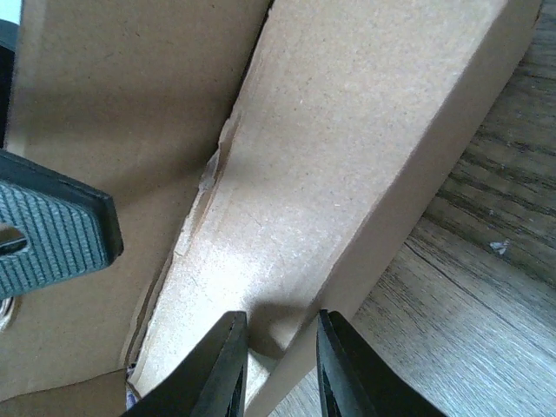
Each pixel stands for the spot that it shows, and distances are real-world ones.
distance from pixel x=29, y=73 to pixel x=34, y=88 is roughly 0.3cm
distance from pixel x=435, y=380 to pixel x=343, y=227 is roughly 10.9cm
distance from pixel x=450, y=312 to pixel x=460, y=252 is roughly 2.5cm
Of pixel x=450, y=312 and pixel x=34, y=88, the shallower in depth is pixel x=34, y=88.
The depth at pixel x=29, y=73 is 8.1cm.
